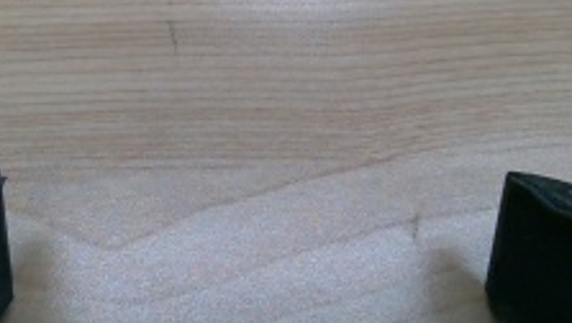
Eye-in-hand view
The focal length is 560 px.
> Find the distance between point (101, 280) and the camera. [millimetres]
97 millimetres
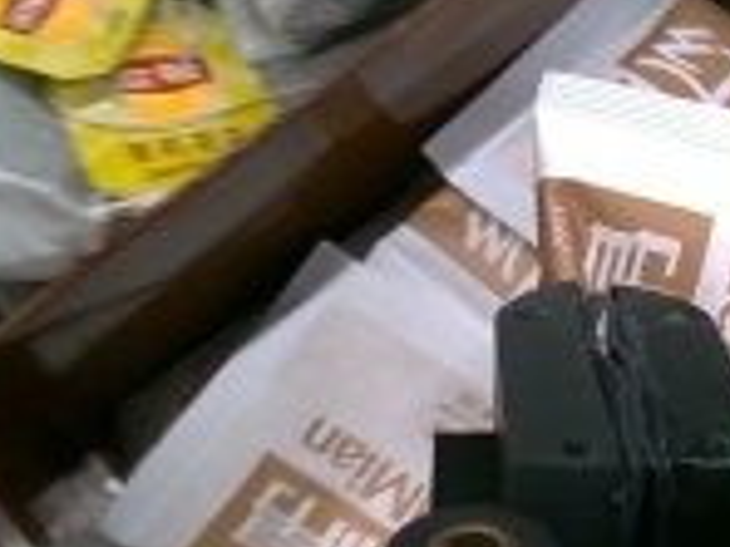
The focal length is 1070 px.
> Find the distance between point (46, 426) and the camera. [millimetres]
144 millimetres
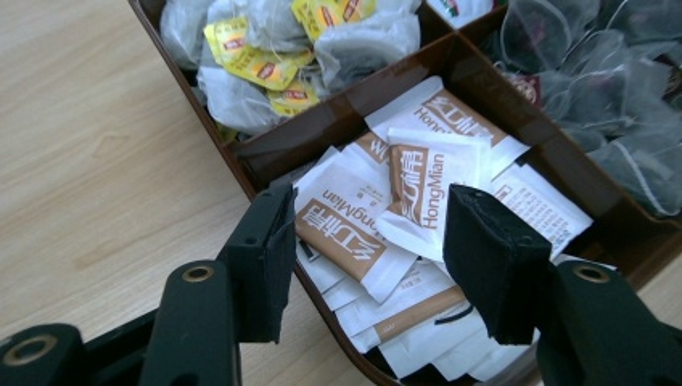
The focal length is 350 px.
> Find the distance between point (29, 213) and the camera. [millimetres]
185 millimetres
